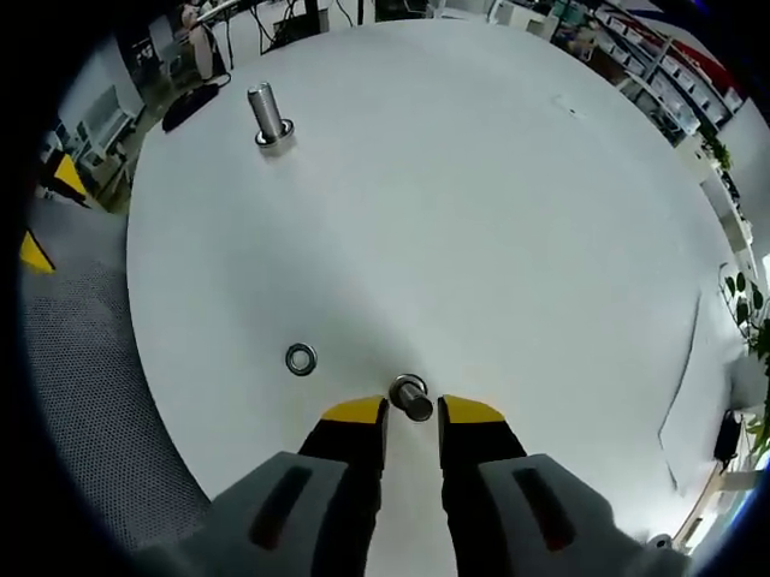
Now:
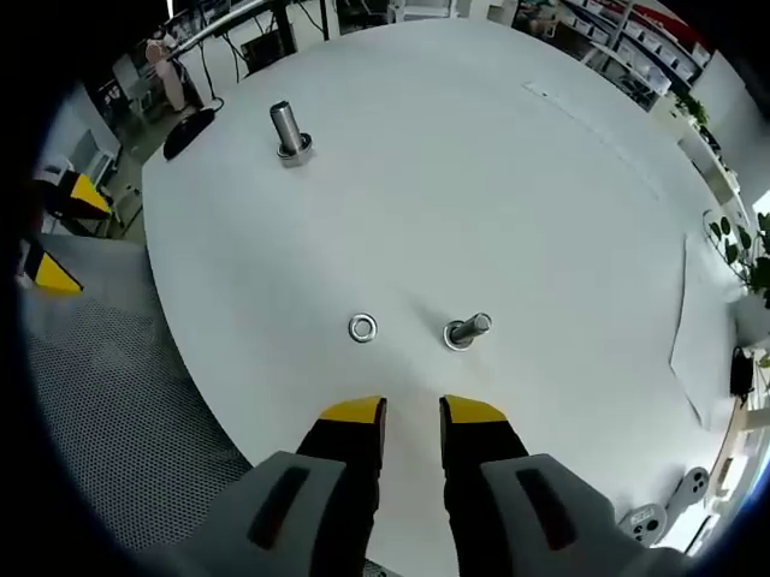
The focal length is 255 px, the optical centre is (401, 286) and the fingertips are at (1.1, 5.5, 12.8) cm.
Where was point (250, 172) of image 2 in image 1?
[229, 156]
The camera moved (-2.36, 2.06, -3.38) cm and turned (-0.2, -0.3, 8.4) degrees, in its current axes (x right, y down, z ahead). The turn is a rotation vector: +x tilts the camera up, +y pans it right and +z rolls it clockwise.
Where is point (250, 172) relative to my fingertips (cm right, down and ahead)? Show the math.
In image 1: (229, 156)
Lens distortion: too large to triangulate
Estimated depth ≈ 21.9 cm
Right of the camera ≈ -16.3 cm
Down from the camera ≈ -12.4 cm
Offset = (right, down, depth) − fingertips = (-16.3, -12.4, 21.9) − (1.1, 5.5, 12.8) = (-17.4, -17.9, 9.1) cm
Is that point where the fingertips would close? no
